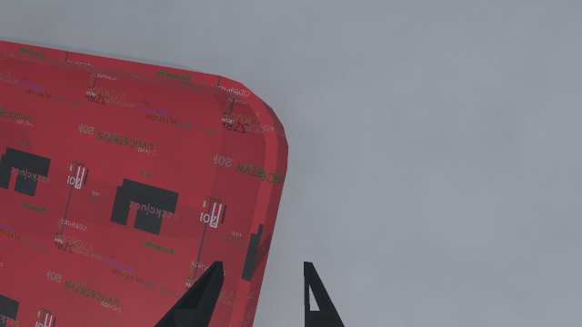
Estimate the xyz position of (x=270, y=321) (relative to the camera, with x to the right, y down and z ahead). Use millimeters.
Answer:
(-11, 82, 149)

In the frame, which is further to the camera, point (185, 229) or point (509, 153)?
point (185, 229)

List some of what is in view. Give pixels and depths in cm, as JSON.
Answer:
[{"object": "tray", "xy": [130, 189], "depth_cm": 16.6}]

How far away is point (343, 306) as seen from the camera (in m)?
0.141

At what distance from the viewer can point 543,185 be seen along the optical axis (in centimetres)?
12.6

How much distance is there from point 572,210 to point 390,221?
7.5cm

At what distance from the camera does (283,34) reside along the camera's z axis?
0.154 meters

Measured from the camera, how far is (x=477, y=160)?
132mm

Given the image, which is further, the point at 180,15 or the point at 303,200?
the point at 180,15

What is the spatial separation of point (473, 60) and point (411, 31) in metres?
0.032

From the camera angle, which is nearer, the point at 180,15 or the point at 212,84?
the point at 212,84

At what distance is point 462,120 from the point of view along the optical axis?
134 mm

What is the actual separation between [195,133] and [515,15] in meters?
0.166

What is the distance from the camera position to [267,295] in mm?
150

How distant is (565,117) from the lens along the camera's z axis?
126mm

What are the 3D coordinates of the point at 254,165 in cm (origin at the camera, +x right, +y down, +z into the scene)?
(-1.9, 0.1, 15.1)

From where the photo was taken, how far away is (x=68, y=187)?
0.175 m

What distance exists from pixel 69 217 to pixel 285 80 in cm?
15.5
